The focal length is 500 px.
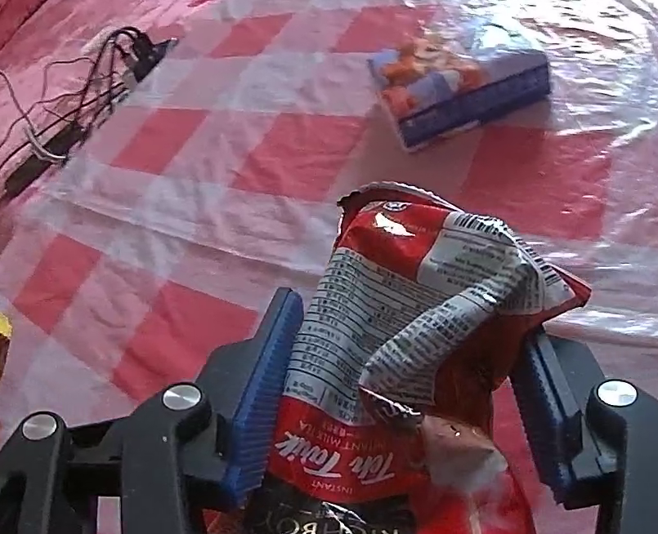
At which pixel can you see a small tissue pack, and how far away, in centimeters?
(458, 91), 18.8 centimeters

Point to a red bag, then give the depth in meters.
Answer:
(403,410), 0.093 meters

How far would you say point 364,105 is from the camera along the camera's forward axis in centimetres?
24.1

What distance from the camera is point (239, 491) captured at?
0.246ft

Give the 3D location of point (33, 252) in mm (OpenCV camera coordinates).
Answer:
(-185, 0, 277)

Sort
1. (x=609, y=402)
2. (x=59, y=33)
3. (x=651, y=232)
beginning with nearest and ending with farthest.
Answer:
1. (x=609, y=402)
2. (x=651, y=232)
3. (x=59, y=33)

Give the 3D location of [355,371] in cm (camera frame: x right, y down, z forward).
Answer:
(0.5, 2.2, 10.3)

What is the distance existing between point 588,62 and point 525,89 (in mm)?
47

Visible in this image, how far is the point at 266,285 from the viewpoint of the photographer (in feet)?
0.65

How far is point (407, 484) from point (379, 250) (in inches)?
2.02

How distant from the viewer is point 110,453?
0.251 feet

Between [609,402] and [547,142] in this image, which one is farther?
[547,142]

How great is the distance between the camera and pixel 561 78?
20.3 centimetres

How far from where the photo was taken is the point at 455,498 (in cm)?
8.4

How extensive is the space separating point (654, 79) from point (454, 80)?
97 millimetres

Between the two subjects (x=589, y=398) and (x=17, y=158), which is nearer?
(x=589, y=398)

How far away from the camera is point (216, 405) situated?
87 mm

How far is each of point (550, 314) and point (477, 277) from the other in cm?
1.7

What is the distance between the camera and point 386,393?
0.09 meters
